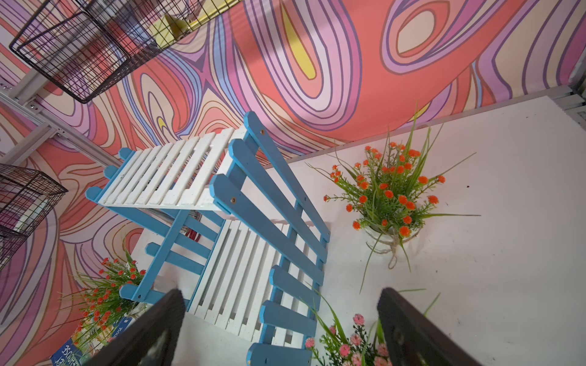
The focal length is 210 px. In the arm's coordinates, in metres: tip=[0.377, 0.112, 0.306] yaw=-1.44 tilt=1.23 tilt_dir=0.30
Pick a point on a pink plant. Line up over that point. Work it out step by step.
Pink plant: pixel (359, 319)
Going straight down, the gripper lands at: (350, 341)
Offset right in the image: about 0.011 m
Offset up in the image: about 0.019 m
Image right, in the arm's axes = (cos(yaw), sin(yaw)) = (cos(-1.44), sin(-1.44)) = (0.130, -0.991)
Image up, in the arm's axes = (-sin(yaw), cos(yaw)) = (0.991, 0.130)
Move = offset right * image right + offset up * image up = 0.011 * (0.130, -0.991) + 0.019 * (0.991, 0.130) = (0.020, -0.008) m
Goal = tip + move = (0.377, 0.112) + (0.020, -0.008) = (0.397, 0.104) m
Distance to move = sqrt(0.020^2 + (-0.008)^2) = 0.022 m
Already lined up (within 0.02 m)? 0.022 >= 0.02, so no
